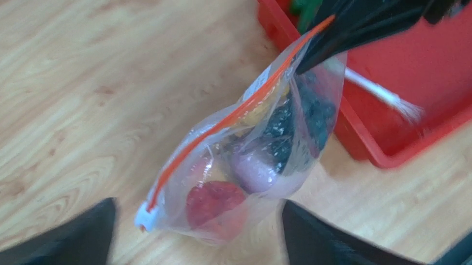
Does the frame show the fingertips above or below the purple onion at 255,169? below
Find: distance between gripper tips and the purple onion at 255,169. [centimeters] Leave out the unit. 8.7
